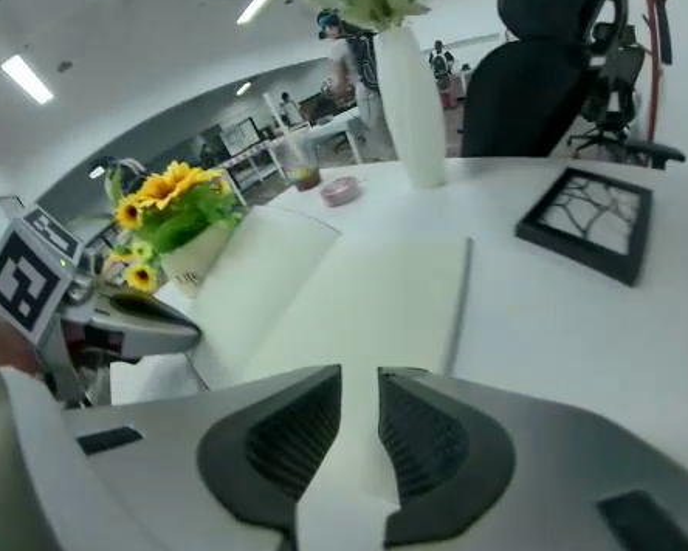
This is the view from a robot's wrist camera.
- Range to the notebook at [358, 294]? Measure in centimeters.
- 20.5 centimetres
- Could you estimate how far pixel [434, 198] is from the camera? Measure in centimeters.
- 27.5 centimetres
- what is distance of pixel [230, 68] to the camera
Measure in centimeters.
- 311.1 centimetres
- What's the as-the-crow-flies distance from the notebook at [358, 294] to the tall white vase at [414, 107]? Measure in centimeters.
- 22.1 centimetres
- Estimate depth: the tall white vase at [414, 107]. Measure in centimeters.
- 22.0 centimetres
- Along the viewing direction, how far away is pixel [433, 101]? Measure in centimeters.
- 21.8 centimetres
